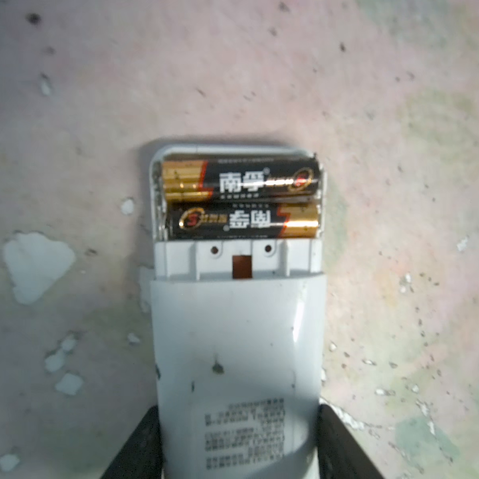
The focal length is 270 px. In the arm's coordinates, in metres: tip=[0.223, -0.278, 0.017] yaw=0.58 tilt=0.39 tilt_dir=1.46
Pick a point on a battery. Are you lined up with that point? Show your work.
Battery: pixel (225, 178)
Going straight down, the gripper lands at: (235, 417)
Gap right in the image ≈ -0.004 m
Gap up in the image ≈ 0.074 m
Image right, in the arm's axes = (cos(yaw), sin(yaw)) = (cos(0.58), sin(0.58)) = (0.836, 0.548)
Image up, in the arm's axes = (-sin(yaw), cos(yaw)) = (-0.548, 0.836)
Move = gap right × image right + gap up × image up = -0.004 × (0.836, 0.548) + 0.074 × (-0.548, 0.836) = (-0.044, 0.060) m
Goal = tip + move = (0.223, -0.278) + (-0.044, 0.060) = (0.179, -0.218) m
Length of the move = √((-0.044)² + 0.060²) = 0.074 m
Lined up (within 0.02 m)? 0.074 ≥ 0.02, so no
